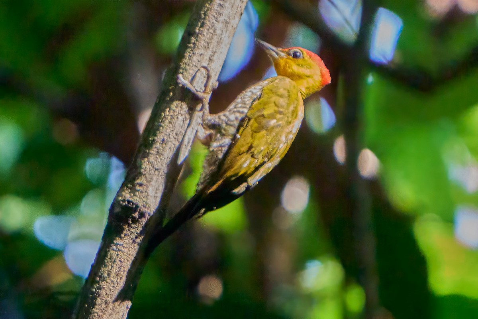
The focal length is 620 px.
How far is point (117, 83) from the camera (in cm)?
48.6
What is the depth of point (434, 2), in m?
0.534
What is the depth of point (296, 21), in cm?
50.5
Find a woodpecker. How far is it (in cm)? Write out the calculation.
Location: (251, 129)
Edge pixels: (158, 243), (310, 52)
Size in pixels = sqrt((310 - 158)^2 + (243 - 52)^2) = 244 px
True size ≈ 16.5 cm
Distance = focal length * true size / size in pixels = 620 * 16.5 / 244 = 41.9 cm
